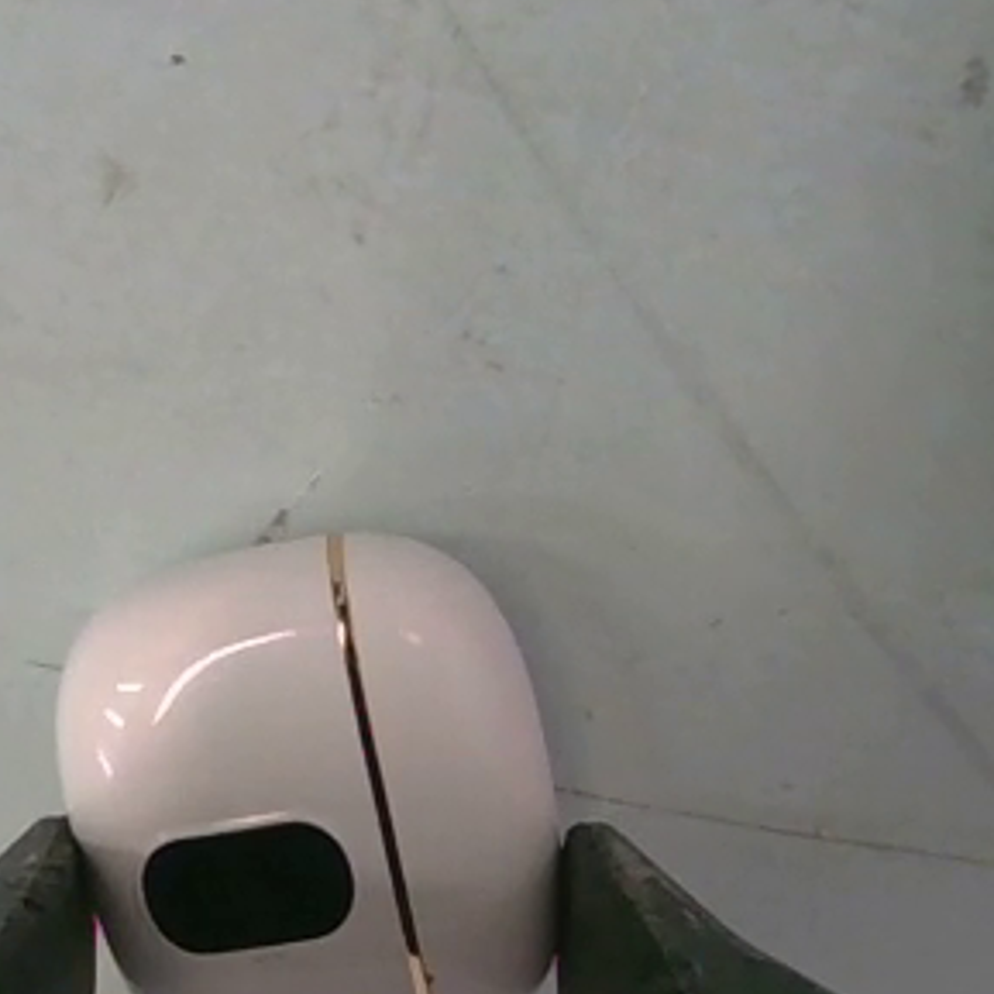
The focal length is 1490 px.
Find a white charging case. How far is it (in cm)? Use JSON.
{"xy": [304, 768], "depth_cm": 13.1}
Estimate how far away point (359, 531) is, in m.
0.146
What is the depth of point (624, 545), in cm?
14.7
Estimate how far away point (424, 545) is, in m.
0.138
